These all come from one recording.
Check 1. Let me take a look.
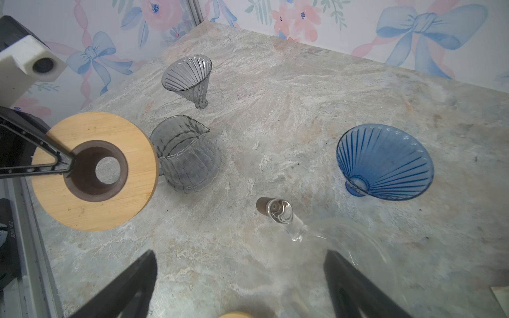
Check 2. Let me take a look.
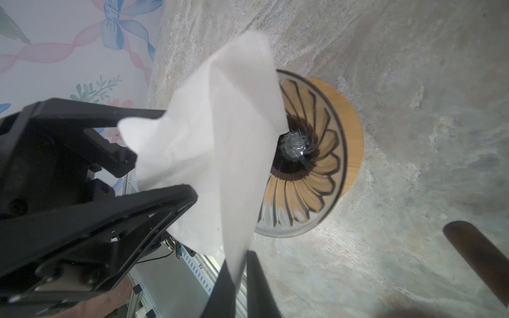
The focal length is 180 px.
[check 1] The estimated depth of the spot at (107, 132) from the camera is 19.4 cm.
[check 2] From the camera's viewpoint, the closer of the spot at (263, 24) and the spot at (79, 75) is the spot at (263, 24).
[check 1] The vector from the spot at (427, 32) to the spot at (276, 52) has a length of 30.0 cm.
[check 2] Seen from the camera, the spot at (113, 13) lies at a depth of 41.4 cm.
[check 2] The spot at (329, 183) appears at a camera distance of 10.8 cm.
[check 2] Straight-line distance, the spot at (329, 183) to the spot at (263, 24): 27.1 cm.
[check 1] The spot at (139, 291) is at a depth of 7.8 cm.
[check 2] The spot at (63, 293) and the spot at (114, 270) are 2.1 cm apart.
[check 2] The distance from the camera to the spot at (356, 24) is 21.2 cm.
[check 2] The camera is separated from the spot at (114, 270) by 9.9 cm.
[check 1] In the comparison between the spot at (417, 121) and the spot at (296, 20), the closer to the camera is the spot at (417, 121).
